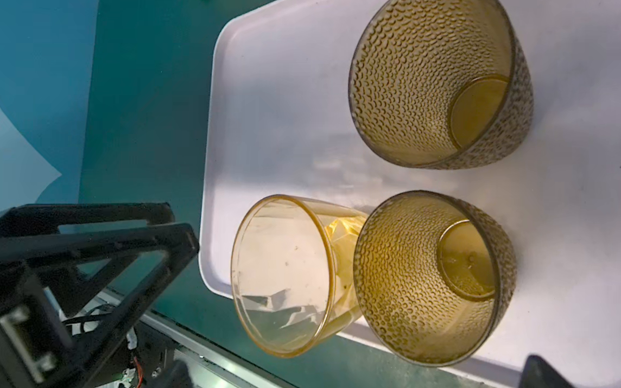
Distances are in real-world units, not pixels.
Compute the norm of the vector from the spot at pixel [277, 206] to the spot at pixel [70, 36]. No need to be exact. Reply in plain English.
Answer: Straight-line distance, the spot at pixel [277, 206] to the spot at pixel [70, 36]: 673 millimeters.
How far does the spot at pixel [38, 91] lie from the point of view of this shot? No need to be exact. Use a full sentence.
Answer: The camera is separated from the spot at pixel [38, 91] by 664 millimeters.
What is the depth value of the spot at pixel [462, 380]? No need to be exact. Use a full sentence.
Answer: The camera is separated from the spot at pixel [462, 380] by 228 millimeters.
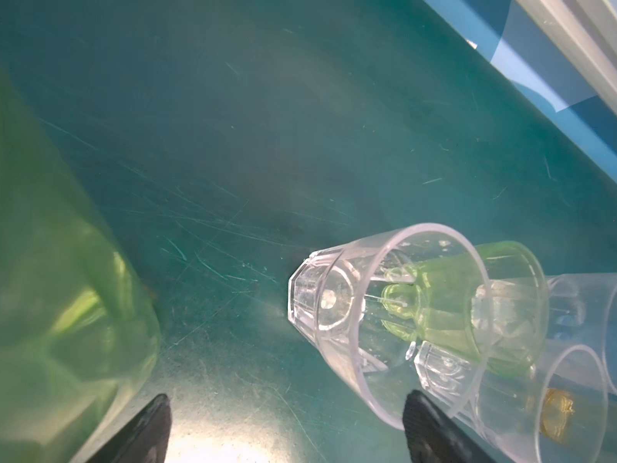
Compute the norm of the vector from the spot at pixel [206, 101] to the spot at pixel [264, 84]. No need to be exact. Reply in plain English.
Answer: Straight-line distance, the spot at pixel [206, 101] to the spot at pixel [264, 84]: 41 millimeters.
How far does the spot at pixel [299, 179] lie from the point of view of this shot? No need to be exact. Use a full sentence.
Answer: The camera is separated from the spot at pixel [299, 179] by 186 millimeters.
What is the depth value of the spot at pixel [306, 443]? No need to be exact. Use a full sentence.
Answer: The camera is separated from the spot at pixel [306, 443] by 181 millimeters.
